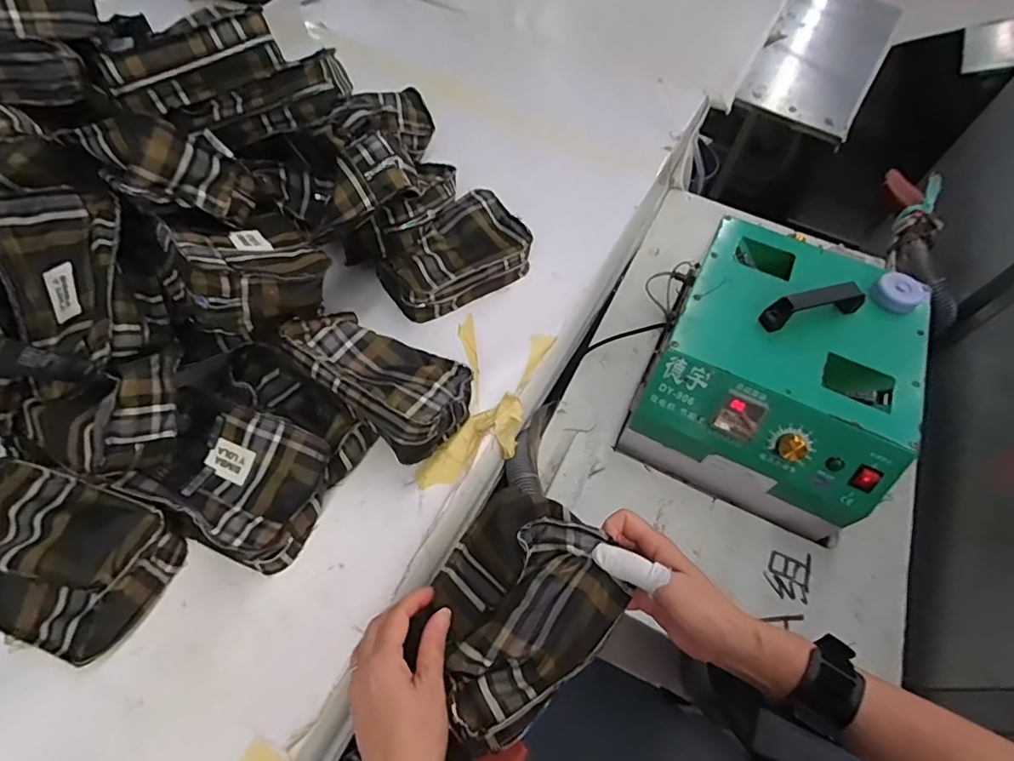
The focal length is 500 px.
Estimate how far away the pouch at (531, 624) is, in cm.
41.2
